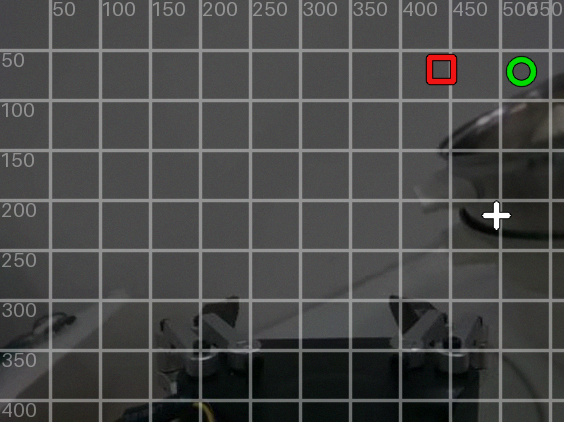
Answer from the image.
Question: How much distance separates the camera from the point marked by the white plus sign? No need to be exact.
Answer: Roughly 298 millimetres

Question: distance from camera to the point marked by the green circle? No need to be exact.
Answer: Roughly 633 millimetres

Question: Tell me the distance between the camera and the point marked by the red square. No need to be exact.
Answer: Roughly 642 millimetres

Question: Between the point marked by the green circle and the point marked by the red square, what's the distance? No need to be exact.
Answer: Roughly 136 millimetres

